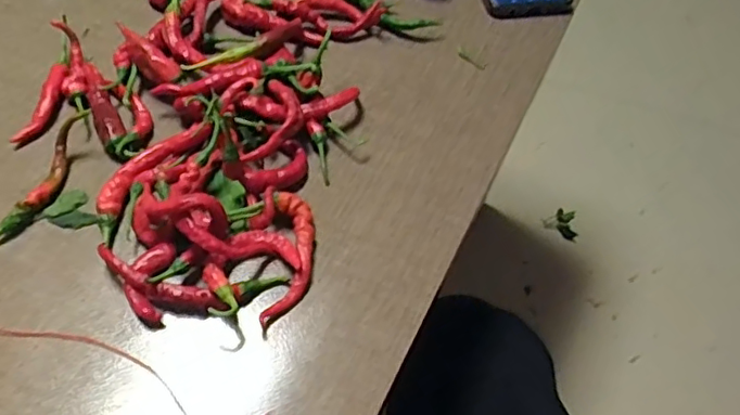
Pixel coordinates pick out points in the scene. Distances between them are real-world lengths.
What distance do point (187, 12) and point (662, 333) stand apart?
1086 millimetres

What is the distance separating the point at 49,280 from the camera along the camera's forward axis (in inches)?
15.66

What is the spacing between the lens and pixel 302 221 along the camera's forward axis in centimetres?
42.1

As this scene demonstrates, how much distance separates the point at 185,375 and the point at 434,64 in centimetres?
32.5

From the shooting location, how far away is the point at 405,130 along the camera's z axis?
1.640 feet

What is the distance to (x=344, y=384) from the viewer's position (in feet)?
1.229

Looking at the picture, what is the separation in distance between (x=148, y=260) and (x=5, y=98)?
8.27 inches

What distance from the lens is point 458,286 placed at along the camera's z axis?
1.151 m

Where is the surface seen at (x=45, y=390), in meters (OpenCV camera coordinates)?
(-0.189, 0.107, 0.356)

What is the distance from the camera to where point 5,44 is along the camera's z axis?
0.519 meters

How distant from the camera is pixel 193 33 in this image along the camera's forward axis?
523 mm

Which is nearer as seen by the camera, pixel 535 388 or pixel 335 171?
pixel 335 171

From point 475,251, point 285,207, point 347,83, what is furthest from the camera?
point 475,251

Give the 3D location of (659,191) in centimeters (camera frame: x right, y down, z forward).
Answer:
(61.0, -3.2, 143.7)

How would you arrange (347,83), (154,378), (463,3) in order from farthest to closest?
(463,3) → (347,83) → (154,378)

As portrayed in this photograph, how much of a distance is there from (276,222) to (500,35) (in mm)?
282

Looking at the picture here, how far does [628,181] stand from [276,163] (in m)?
1.224

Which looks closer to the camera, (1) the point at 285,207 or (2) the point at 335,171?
(1) the point at 285,207

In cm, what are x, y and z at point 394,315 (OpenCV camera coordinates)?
(1.5, 6.8, 40.3)

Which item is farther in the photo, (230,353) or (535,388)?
(535,388)

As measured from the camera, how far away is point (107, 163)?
0.459 metres

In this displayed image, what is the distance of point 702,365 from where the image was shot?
3.986 ft

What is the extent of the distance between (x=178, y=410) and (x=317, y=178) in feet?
0.613
